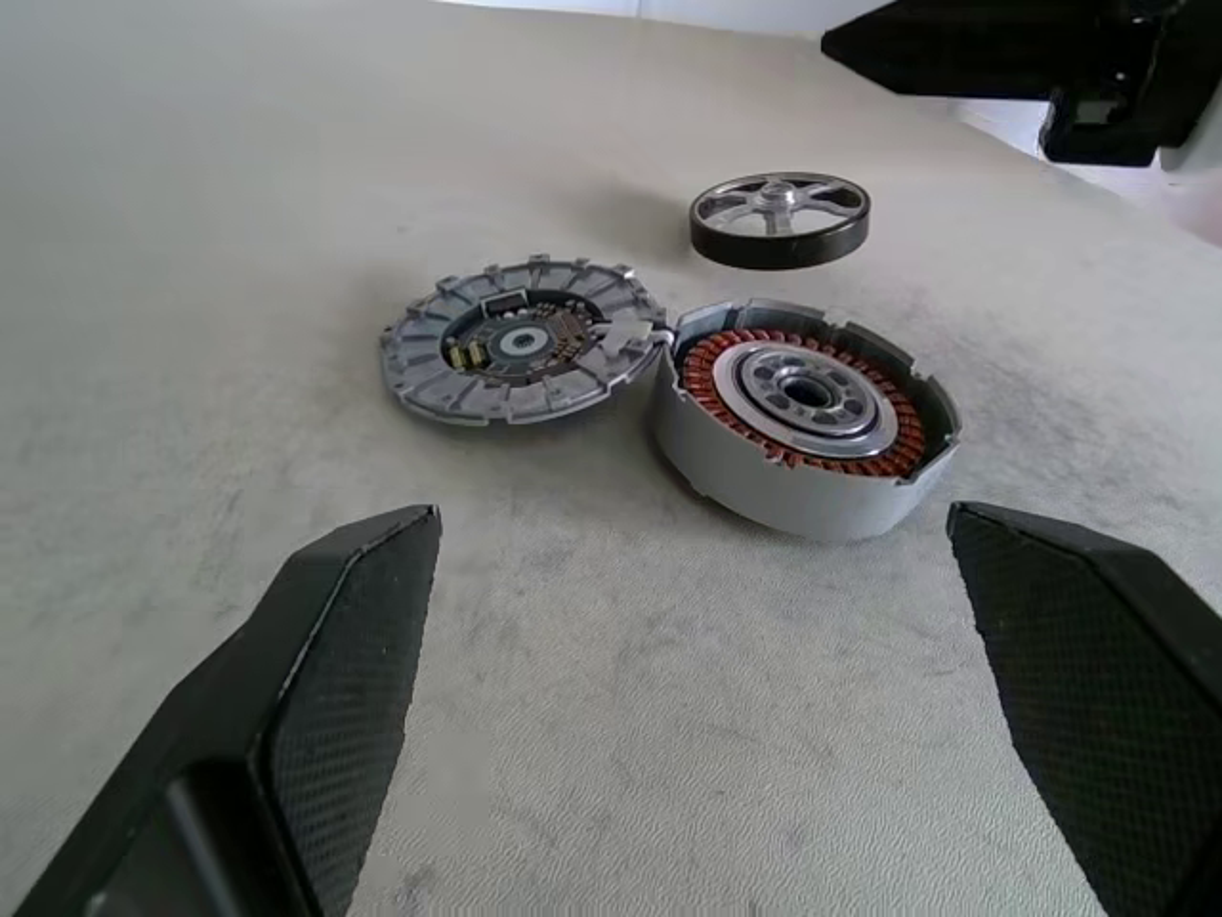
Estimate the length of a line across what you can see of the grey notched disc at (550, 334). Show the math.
Real span ≈ 8.9 cm
Edge pixels: (384, 376), (660, 307)
Apparent span = √((660 − 384)² + (376 − 307)²) = 284 px
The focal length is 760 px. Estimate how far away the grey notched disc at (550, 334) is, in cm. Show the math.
Distance from the camera = focal length × real span ÷ apparent span = 760 × 8.9 ÷ 284 = 23.8 cm
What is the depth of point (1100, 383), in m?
0.321
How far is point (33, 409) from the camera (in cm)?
19.8
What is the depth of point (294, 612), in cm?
6.8
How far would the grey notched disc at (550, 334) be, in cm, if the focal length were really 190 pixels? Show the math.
Distance from the camera = focal length × real span ÷ apparent span = 190 × 8.9 ÷ 284 = 6.0 cm
